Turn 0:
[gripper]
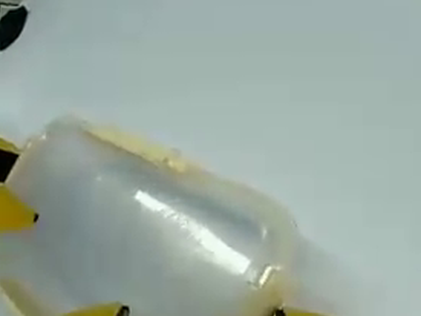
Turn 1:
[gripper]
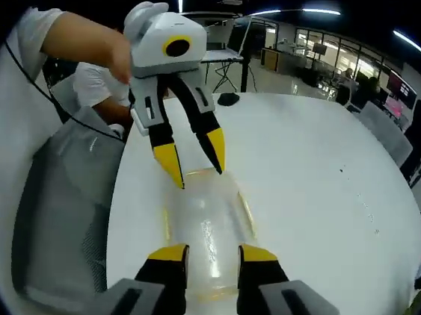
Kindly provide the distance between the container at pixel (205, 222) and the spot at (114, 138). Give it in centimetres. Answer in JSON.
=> {"value_cm": 34.0}
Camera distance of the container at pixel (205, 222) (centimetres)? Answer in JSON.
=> {"value_cm": 25.5}
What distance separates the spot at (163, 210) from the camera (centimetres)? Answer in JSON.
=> {"value_cm": 27.0}
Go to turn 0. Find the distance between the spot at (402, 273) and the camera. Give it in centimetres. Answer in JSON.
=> {"value_cm": 15.8}
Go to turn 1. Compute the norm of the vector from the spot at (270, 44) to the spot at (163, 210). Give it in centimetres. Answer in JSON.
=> {"value_cm": 594.0}
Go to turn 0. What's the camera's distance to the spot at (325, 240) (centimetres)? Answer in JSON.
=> {"value_cm": 18.3}
